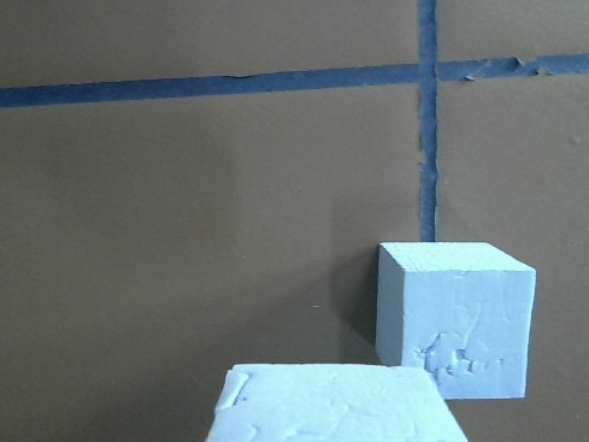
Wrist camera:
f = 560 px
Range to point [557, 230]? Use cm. The camera is 30.9 centimetres from point [557, 230].
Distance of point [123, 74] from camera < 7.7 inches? no
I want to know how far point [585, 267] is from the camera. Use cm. It's roughly 31.4 centimetres from the lens.
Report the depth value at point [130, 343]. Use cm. Estimated at 31.1 centimetres.
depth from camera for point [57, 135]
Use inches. That's 11.4 inches.
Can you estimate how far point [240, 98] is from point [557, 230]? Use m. About 0.187 metres, straight-line.
